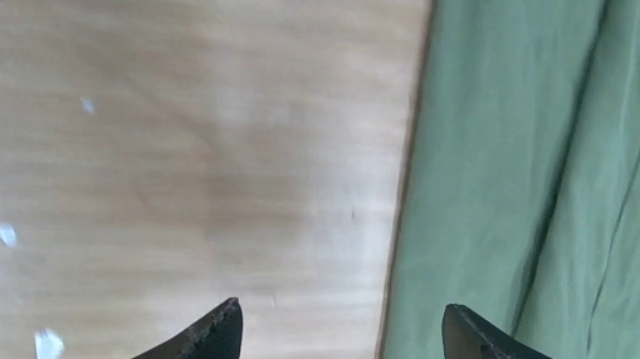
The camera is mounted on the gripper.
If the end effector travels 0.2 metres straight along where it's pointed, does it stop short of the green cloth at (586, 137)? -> no
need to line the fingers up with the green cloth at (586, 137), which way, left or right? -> right
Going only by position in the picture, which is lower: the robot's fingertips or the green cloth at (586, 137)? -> the robot's fingertips
